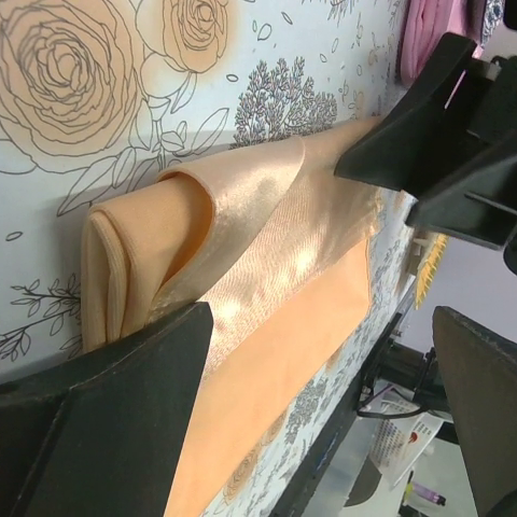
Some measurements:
Q1. How far are the pincers' tips from the cloth near x=432, y=18? Report lengths in cm.
A1. 23.0 centimeters

